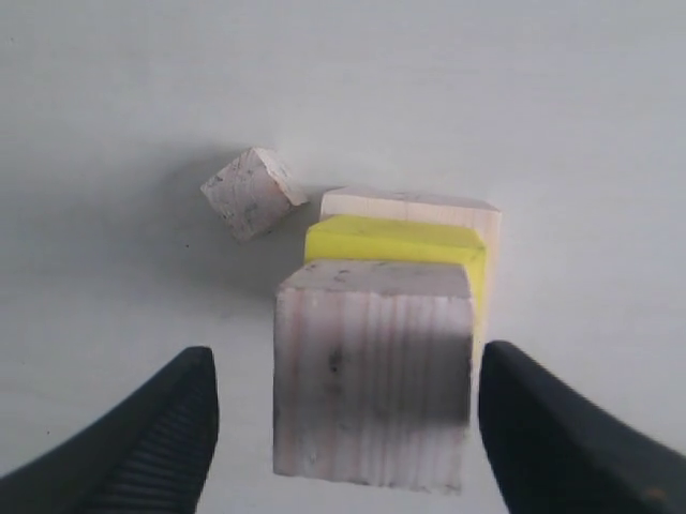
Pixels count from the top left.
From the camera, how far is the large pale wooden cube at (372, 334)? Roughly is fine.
Maybe 5 inches.

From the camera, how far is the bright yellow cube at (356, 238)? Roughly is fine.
The depth is 7 inches.

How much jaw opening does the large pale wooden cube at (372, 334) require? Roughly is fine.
Around 2 inches, I'd say.

